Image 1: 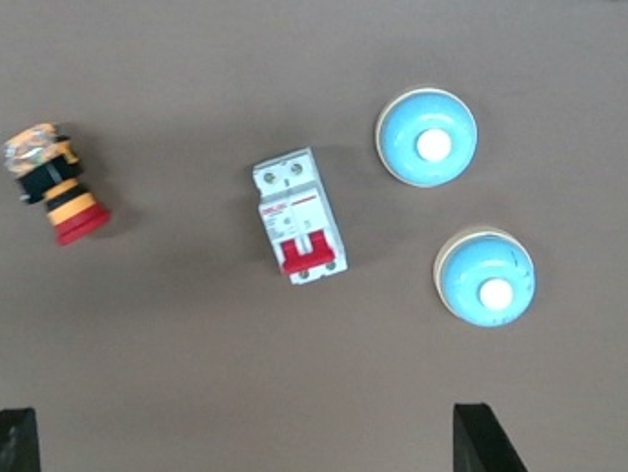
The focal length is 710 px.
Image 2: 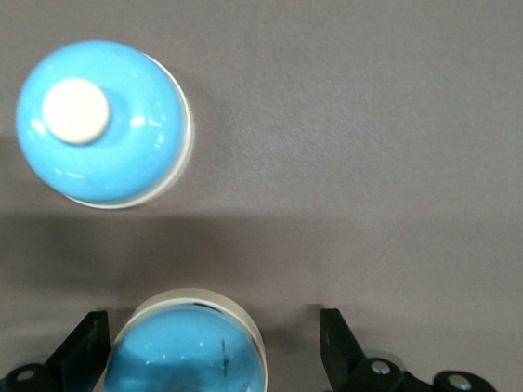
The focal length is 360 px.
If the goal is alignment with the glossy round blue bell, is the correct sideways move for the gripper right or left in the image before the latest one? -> Right.
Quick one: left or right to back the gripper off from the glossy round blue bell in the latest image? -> Right.
